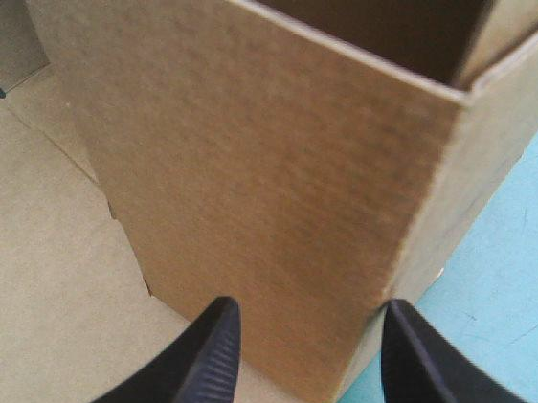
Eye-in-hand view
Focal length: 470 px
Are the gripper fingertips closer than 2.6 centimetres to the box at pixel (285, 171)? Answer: No.
